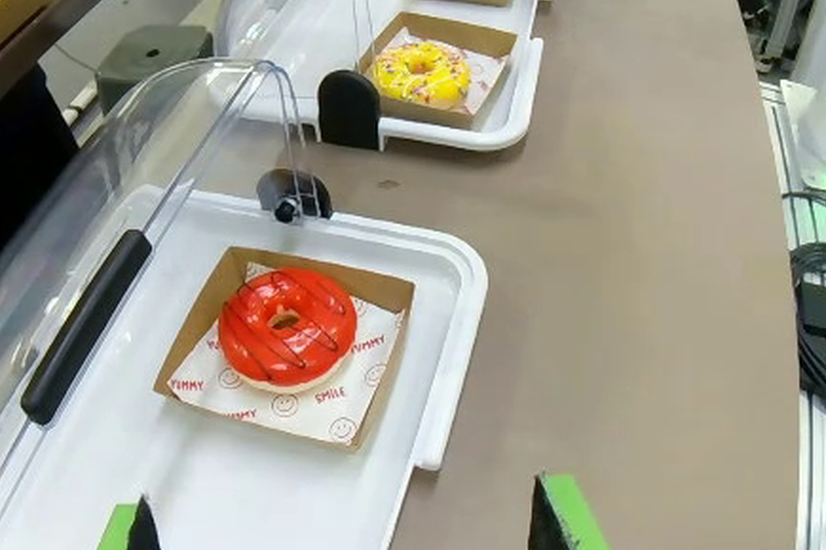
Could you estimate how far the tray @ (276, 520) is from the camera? about 40.4 cm
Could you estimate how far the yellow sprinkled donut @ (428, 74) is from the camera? about 61.2 cm
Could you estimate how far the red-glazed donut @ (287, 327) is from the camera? about 45.5 cm
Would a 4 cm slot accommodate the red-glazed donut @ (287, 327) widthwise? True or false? false
